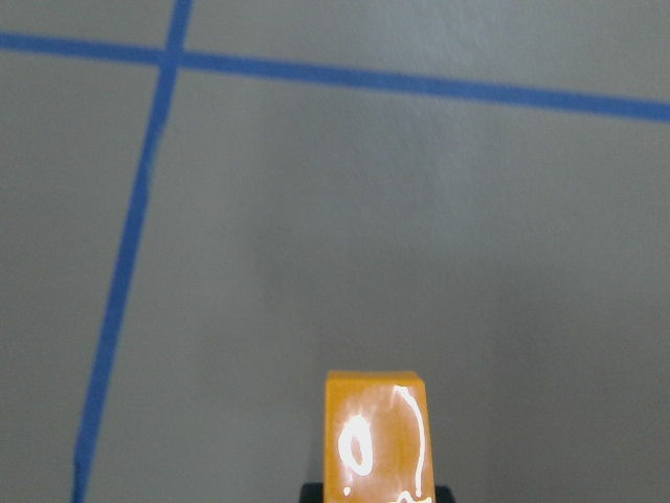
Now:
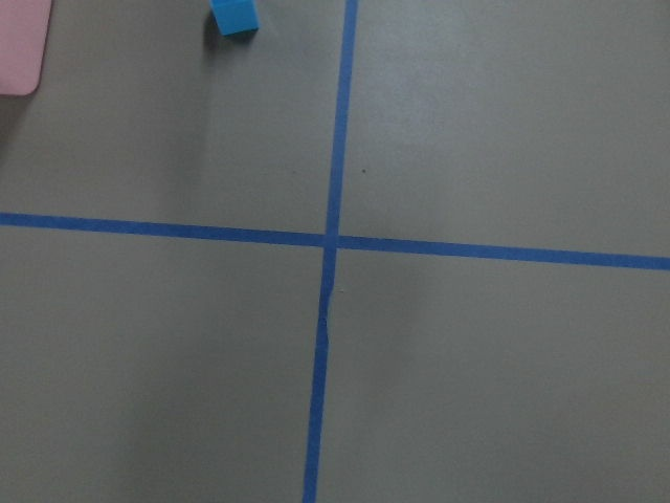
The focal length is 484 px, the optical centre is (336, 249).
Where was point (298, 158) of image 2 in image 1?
out of view
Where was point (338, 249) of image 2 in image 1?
[179, 69]
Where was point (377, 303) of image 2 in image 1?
[226, 146]
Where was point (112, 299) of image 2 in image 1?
out of view
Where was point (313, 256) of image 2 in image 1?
[144, 77]
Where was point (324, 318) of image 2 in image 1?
[146, 163]
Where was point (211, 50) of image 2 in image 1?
out of view
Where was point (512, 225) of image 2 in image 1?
[442, 43]
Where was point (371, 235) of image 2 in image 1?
[229, 50]
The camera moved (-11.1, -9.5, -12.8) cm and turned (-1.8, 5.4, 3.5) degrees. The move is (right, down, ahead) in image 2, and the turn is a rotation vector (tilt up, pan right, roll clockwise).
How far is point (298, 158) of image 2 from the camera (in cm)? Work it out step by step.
In image 1: out of view, so can't triangulate
Depth ≈ 37.6 cm
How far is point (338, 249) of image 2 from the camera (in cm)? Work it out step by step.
In image 1: (179, 69)
Lens distortion: small
Corrected for the turn = (179, 69) rotated by (1.8, -5.4, -3.5) degrees = (113, 56)
Parallax in x = 113 − 338 = -225 px
Pixels from centre = 113 − 336 = -223 px
Depth = (focal length × move right − pixels from centre × move ahead) ÷ parallax = (484 × (-11.1) − (-223) × (-12.8)) ÷ (-225) = (-5372.4 − 2854.4) ÷ (-225) = -8226.8 ÷ (-225) = 36.6 cm
